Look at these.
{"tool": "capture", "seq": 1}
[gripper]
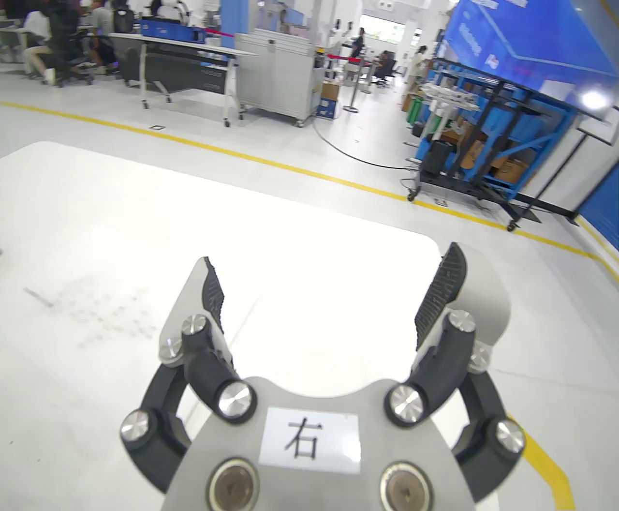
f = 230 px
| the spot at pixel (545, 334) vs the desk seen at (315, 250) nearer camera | desk seen at (315, 250) |
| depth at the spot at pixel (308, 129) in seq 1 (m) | 2.95 |
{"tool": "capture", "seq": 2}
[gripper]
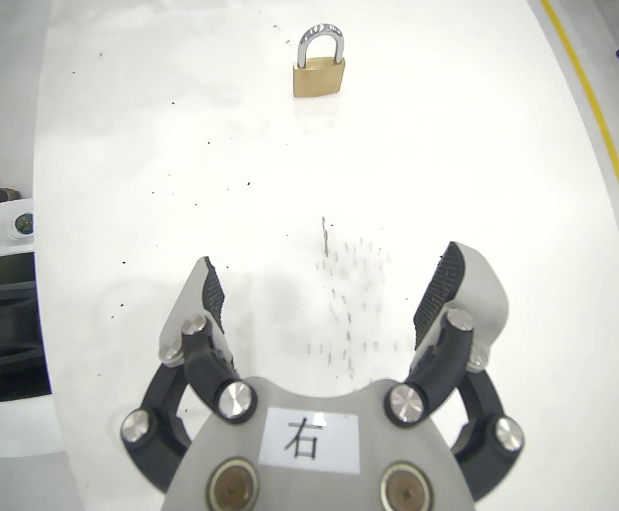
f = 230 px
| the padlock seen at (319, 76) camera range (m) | 0.20 |
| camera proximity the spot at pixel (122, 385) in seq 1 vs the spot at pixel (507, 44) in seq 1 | spot at pixel (122, 385) in seq 1 |
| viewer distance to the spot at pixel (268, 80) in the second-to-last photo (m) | 2.70 |
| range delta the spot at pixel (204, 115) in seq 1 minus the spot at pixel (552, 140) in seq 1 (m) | 0.87 |
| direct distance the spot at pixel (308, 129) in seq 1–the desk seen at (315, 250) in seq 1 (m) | 2.94 |
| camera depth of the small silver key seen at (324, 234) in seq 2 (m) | 0.20 |
